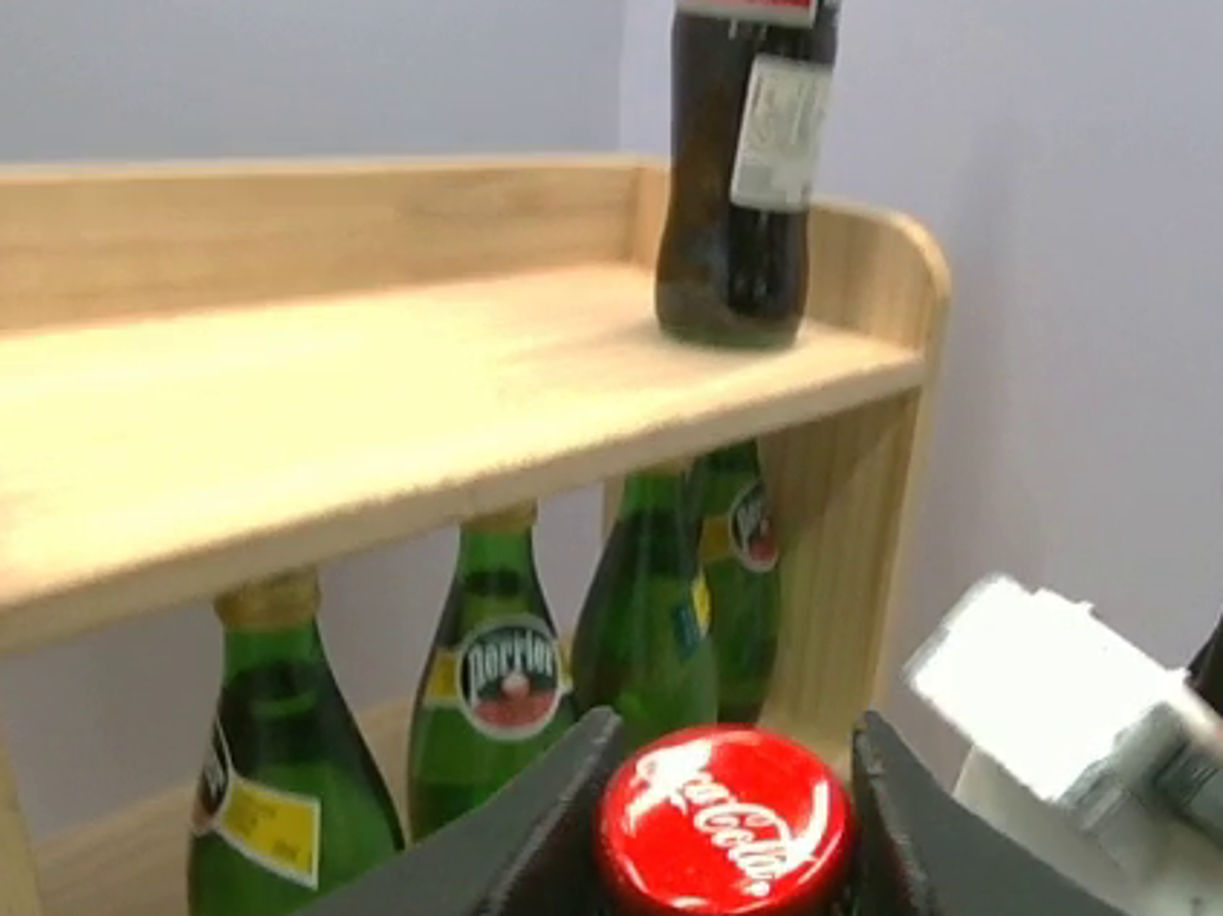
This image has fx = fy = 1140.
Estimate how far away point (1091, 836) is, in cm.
16.6
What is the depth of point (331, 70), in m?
0.595
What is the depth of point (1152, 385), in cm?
63.8
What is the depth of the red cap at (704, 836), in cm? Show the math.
True size ≈ 2.7 cm
Endpoints: (599, 836), (848, 836)
Size in the image = 848 − 599 = 249 px
Depth = focal length × true size / size in the image = 1140 × 2.7 / 249 = 12.4 cm
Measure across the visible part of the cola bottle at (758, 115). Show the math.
True size ≈ 5.7 cm
Endpoints: (675, 108), (822, 121)
Size in the image = √((822 − 675)² + (121 − 108)²) = 148 px
